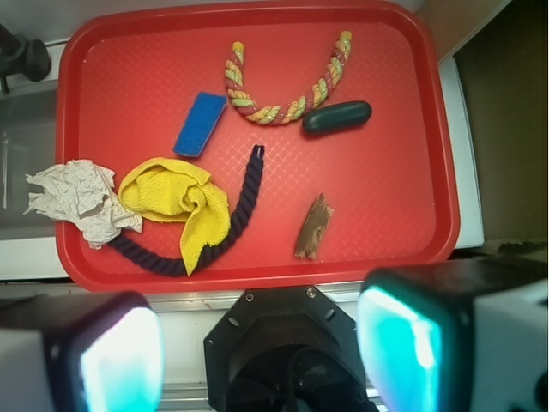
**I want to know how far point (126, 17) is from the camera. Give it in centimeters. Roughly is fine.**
29 centimeters

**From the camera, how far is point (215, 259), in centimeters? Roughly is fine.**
28 centimeters

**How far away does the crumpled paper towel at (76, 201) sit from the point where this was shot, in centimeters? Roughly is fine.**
27 centimeters

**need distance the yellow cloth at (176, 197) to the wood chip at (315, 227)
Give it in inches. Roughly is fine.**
5 inches

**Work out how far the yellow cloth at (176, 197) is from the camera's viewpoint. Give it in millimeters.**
268 millimeters

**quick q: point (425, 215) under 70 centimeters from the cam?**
Yes

